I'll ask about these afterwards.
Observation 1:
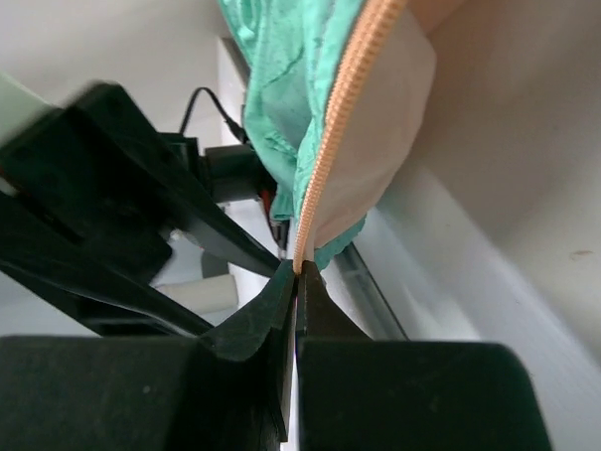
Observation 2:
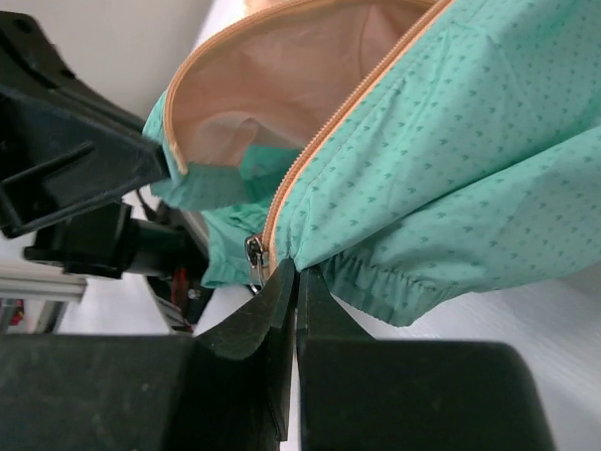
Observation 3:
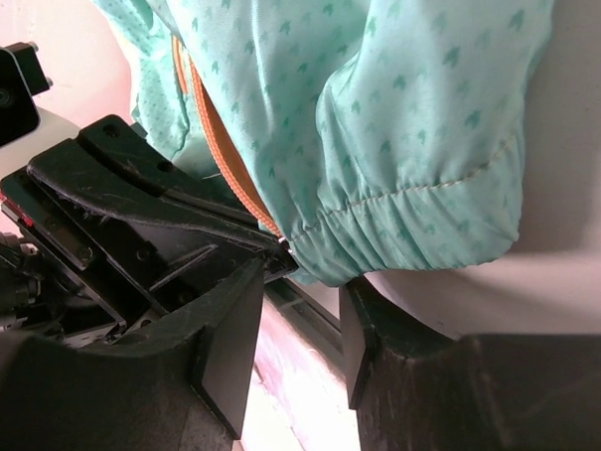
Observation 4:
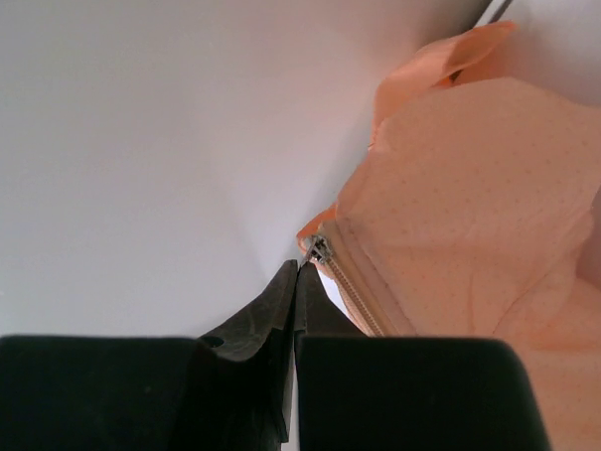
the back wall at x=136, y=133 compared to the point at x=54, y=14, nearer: point at x=54, y=14
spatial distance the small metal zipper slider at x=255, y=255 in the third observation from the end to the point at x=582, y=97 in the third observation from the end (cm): 14.2
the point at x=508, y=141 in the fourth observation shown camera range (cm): 25.3
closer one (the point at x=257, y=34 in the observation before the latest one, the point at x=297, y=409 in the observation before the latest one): point at x=257, y=34 in the observation before the latest one
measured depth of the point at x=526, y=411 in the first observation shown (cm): 3.0
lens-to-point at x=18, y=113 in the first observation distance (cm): 17.1
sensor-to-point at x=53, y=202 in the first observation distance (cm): 16.5
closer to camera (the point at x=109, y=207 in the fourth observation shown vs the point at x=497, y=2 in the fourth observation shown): point at x=497, y=2 in the fourth observation shown
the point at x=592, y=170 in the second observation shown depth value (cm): 12.9
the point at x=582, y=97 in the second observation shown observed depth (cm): 14.6
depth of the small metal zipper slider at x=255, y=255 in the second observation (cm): 15.3
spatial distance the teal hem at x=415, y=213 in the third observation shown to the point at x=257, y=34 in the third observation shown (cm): 5.4
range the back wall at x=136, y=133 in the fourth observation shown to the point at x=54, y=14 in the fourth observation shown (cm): 9.9
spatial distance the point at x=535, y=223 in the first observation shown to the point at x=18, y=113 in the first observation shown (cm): 21.0
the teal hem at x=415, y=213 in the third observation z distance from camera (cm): 8.4
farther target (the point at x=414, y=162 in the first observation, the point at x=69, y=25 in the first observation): point at x=69, y=25 in the first observation
